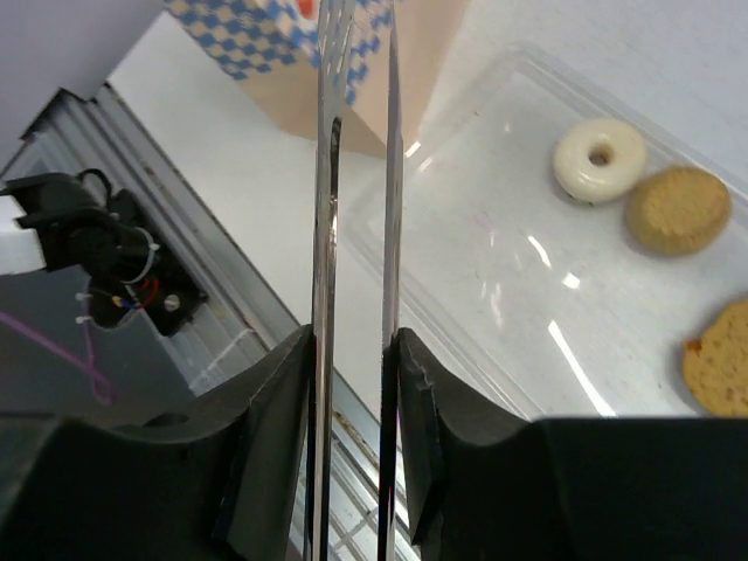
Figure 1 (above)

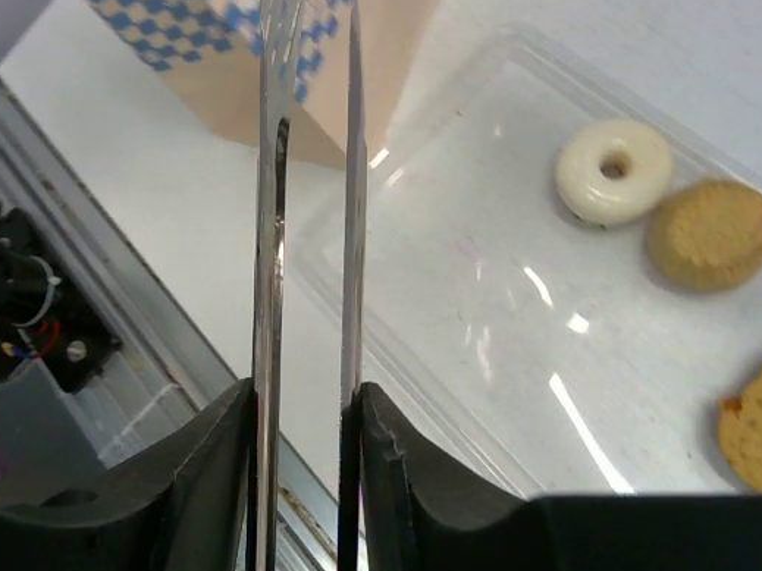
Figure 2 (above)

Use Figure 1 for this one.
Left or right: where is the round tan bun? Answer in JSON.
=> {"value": "right"}
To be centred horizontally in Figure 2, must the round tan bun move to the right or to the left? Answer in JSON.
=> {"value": "left"}
